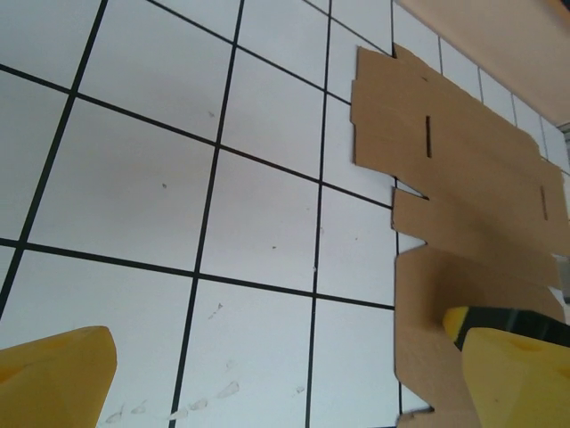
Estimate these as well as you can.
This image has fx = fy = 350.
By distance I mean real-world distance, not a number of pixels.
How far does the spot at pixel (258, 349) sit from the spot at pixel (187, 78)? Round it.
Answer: Estimated: 21 cm.
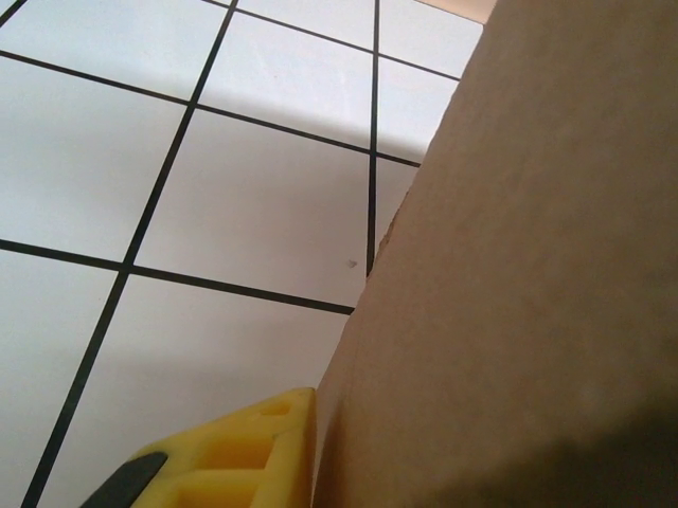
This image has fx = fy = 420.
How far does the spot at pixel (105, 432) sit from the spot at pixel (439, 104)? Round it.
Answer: Estimated: 26 cm.
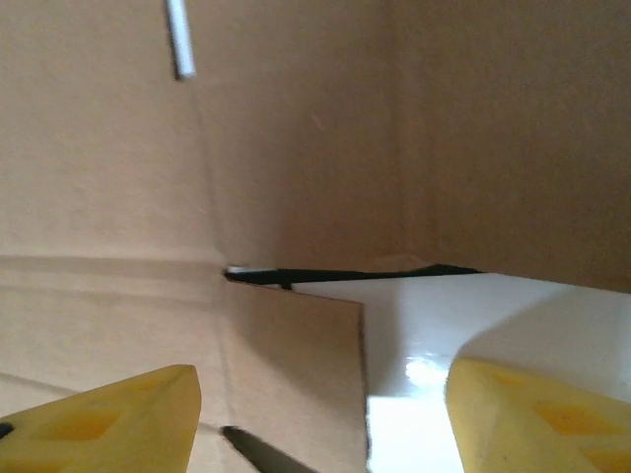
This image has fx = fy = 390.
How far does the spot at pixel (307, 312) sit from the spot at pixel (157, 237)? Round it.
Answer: Estimated: 5 cm.
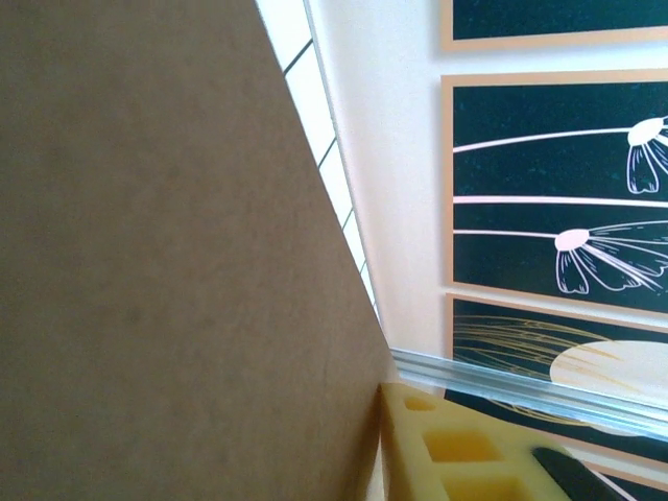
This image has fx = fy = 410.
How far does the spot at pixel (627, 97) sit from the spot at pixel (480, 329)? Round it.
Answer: Estimated: 42 cm.
